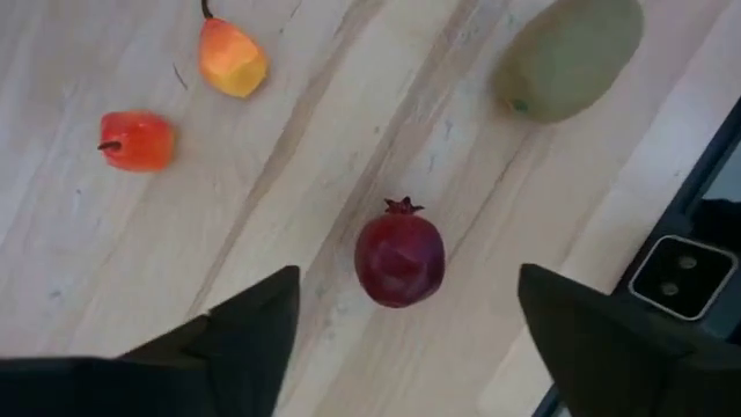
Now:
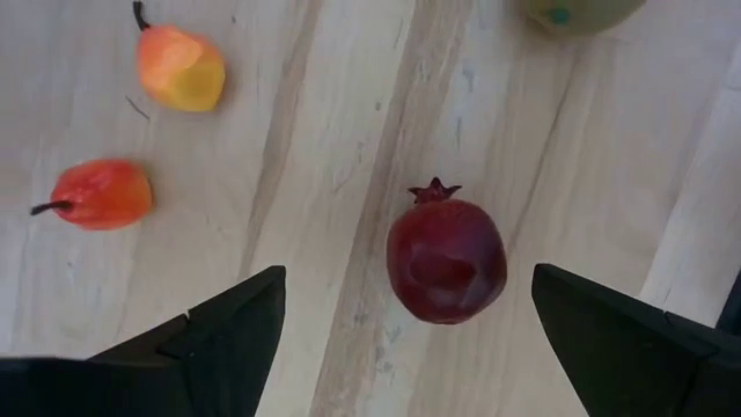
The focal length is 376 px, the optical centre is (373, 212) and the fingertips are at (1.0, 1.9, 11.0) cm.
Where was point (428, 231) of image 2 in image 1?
[393, 234]
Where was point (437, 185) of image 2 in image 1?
[406, 202]
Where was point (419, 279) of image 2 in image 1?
[379, 269]
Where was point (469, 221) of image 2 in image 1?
[424, 234]
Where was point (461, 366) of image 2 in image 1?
[389, 345]
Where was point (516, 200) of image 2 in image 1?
[461, 227]
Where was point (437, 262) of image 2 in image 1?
[395, 259]
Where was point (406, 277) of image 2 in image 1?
[370, 266]
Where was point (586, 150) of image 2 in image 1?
[518, 202]
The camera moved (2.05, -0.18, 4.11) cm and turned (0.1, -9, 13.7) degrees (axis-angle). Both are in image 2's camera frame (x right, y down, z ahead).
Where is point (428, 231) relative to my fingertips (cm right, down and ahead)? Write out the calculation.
Same point in image 1: (393, 234)
Lens distortion: small
Without the rotation = (393, 234) rotated by (-0.1, 9, -13.7) degrees = (458, 223)
Disparity in x = 458 - 428 = 30 px
Pixels from centre = 458 - 373 = 85 px
Depth = (focal length * move right - pixels from centre * move ahead) / disparity = (376 * 2.05 - 85 * 4.11) / 30 = (770.8 - 349.35) / 30 = 421.45 / 30 = 14.0 cm
Right of the camera = (x - centre x) * depth / focal length = (428 - 373) * 14.0 / 376 = 2.0 cm
Down from the camera = (y - centre y) * depth / focal length = (231 - 212) * 14.0 / 376 = 0.7 cm
Offset = (right, down, depth) - fingertips = (2.0, 0.7, 14.0) - (1.0, 1.9, 11.0) = (1.0, -1.2, 3.0) cm
Between the fingers? no
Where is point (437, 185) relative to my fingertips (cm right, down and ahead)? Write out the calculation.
Same point in image 1: (406, 202)
Lens distortion: small
Without the rotation = (406, 202) rotated by (-0.1, 9, -13.7) degrees = (463, 188)
Disparity in x = 463 - 437 = 26 px
Pixels from centre = 463 - 373 = 90 px
Depth = (focal length * move right - pixels from centre * move ahead) / disparity = (376 * 2.05 - 90 * 4.11) / 26 = (770.8 - 369.9) / 26 = 400.9 / 26 = 15.4 cm
Right of the camera = (x - centre x) * depth / focal length = (437 - 373) * 15.4 / 376 = 2.6 cm
Down from the camera = (y - centre y) * depth / focal length = (185 - 212) * 15.4 / 376 = -1.1 cm
Offset = (right, down, depth) - fingertips = (2.6, -1.1, 15.4) - (1.0, 1.9, 11.0) = (1.6, -3.0, 4.4) cm
Between the fingers? no
